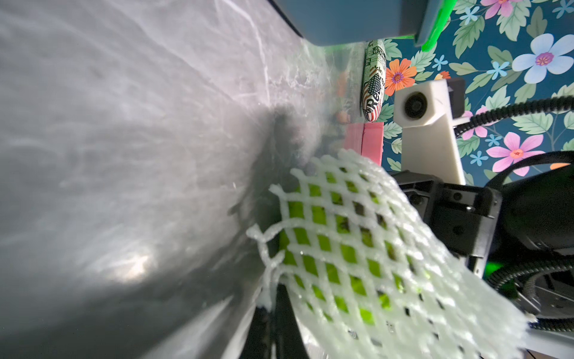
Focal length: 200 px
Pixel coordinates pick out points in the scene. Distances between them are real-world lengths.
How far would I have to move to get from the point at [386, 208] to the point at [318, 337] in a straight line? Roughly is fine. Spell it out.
fifty-seven millimetres
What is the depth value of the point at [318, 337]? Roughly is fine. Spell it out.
eighty millimetres
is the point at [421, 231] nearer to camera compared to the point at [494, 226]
yes
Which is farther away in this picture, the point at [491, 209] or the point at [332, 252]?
the point at [491, 209]
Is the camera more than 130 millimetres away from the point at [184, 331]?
no
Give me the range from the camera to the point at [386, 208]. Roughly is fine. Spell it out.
eighty-seven millimetres
